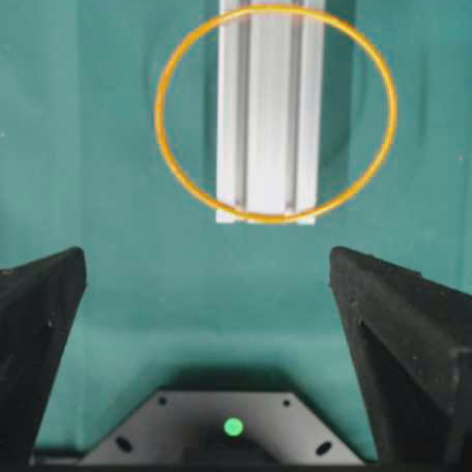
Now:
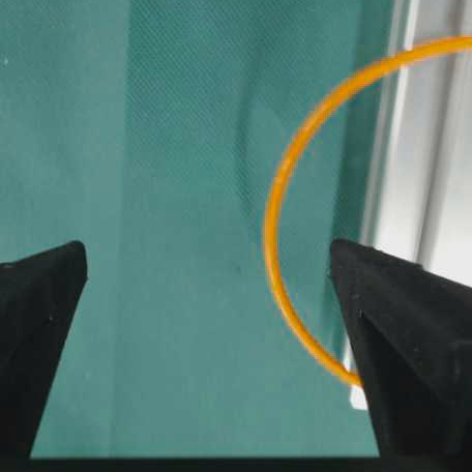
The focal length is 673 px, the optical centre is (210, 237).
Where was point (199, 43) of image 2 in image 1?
[115, 28]
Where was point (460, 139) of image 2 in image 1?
[259, 64]
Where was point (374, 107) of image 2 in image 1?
[218, 55]
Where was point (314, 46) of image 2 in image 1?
[179, 23]
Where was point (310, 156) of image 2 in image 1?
[185, 87]
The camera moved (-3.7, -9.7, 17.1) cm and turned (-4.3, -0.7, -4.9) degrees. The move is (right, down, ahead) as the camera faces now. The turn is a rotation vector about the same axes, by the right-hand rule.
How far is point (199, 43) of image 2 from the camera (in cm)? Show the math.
Same point in image 1: (115, 28)
Lens distortion: small
Corrected for the turn = (115, 28) rotated by (4.3, 0.7, 4.9) degrees = (142, -36)
Parallax in y = -36 - 43 = -79 px
Pixels from centre = -36 - 237 = -273 px
Depth = (focal length × move down - pixels from centre × move ahead) / parallax = (673 × (-9.7) - (-273) × 17.1) / (-79) = (-6528.1 - (-4668.3)) / (-79) = -1859.8 / (-79) = 23.5 cm
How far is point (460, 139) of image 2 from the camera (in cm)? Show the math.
Same point in image 1: (259, 64)
Lens distortion: small
Corrected for the turn = (259, 64) rotated by (4.3, 0.7, 4.9) degrees = (286, 14)
Parallax in x = 286 - 460 = -174 px
Pixels from centre = 286 - 210 = 76 px
Depth = (focal length × move right - pixels from centre × move ahead) / parallax = (673 × (-3.7) - 76 × 17.1) / (-174) = (-2490.1 - 1299.6) / (-174) = -3789.7 / (-174) = 21.8 cm
